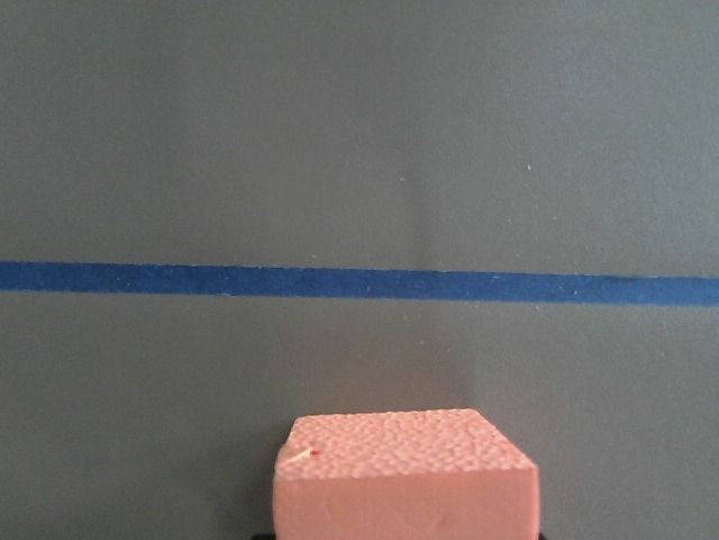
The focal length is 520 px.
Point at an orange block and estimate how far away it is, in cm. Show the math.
Location: (433, 475)
Edge pixels: (275, 474), (537, 474)
Size in the image = 537 - 275 = 262 px
True size: about 5.7 cm
Depth = focal length * true size / size in the image = 520 * 5.7 / 262 = 11.3 cm
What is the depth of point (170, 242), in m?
0.172
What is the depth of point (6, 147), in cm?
17.3
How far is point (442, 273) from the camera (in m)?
0.173
